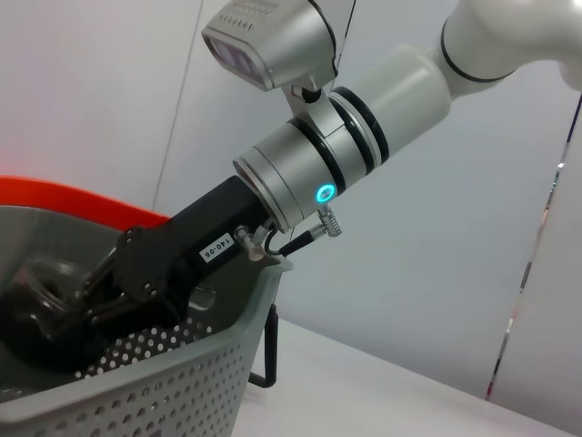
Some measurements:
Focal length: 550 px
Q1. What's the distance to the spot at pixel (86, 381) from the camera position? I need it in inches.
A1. 8.6

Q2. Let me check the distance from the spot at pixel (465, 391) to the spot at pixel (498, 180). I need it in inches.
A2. 13.4

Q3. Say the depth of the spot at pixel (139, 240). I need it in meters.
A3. 0.387

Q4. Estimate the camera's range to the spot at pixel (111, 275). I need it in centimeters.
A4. 38.7

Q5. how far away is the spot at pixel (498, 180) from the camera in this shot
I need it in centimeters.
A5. 87.8

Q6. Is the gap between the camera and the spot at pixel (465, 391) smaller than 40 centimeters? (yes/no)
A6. no

